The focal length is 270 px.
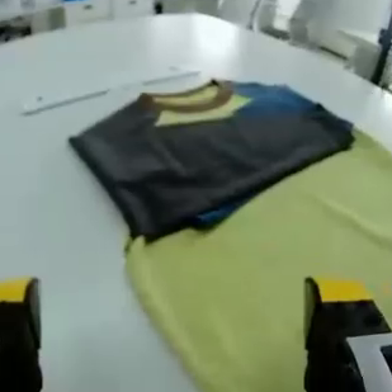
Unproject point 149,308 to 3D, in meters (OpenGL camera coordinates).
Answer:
(-0.027, -0.068, -0.151)

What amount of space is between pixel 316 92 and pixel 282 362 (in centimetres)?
43.3

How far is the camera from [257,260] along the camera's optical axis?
18.3 centimetres

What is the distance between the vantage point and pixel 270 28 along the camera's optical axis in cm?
293.4

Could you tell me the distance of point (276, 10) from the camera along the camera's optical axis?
122.34 inches

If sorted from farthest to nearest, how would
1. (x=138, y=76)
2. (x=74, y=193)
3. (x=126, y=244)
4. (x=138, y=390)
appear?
(x=138, y=76) → (x=74, y=193) → (x=126, y=244) → (x=138, y=390)

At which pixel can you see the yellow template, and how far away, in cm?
(312, 219), 21.4 cm

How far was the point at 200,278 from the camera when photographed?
169mm

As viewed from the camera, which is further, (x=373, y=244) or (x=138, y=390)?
(x=373, y=244)

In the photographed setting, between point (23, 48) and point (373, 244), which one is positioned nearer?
point (373, 244)

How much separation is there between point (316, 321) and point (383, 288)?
13.7 centimetres

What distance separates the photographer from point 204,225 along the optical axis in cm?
19.9

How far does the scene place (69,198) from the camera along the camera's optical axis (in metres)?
0.205

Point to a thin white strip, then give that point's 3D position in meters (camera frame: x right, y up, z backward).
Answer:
(109,92), at (-0.120, 0.146, -0.346)

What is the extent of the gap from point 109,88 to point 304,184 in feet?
0.962

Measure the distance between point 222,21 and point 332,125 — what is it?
0.744m

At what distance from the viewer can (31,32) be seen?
3160 millimetres

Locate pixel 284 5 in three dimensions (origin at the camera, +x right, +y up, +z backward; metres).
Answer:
(1.457, 2.844, -3.224)

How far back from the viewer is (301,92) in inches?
16.10
